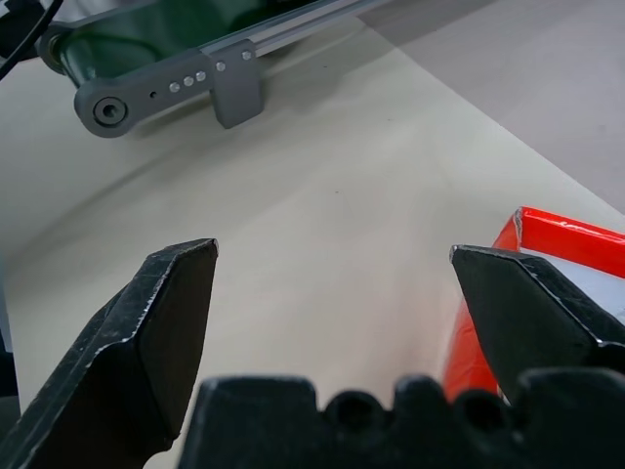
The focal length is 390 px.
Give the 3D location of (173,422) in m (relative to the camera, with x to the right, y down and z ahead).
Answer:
(-0.024, 0.033, 0.067)

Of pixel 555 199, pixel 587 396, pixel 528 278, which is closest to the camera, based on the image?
pixel 587 396

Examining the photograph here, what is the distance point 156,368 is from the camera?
0.204 ft

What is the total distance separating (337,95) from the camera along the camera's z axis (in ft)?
1.02

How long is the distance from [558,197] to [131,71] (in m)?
0.28

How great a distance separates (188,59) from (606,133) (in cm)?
29.3

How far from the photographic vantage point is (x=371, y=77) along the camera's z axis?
322 millimetres

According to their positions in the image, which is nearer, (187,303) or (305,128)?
(187,303)

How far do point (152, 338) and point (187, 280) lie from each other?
0.060 feet

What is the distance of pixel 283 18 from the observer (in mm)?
274

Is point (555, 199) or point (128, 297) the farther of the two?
point (555, 199)

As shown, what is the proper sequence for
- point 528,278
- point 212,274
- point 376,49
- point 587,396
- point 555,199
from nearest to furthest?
1. point 587,396
2. point 528,278
3. point 212,274
4. point 555,199
5. point 376,49

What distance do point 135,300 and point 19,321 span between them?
19.5cm

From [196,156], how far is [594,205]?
10.35 inches

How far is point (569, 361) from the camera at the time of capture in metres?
0.06

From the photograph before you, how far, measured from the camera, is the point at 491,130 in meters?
0.28

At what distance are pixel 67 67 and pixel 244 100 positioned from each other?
11.6 centimetres

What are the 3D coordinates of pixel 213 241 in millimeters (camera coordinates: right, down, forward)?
(-25, 2, 102)

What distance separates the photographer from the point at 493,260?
85 mm

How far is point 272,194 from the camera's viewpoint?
0.835 ft

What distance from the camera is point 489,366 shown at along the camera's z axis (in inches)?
3.42

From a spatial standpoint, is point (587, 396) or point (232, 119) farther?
point (232, 119)

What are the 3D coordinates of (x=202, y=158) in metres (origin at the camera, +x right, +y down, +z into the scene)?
(-0.075, -0.054, 0.276)
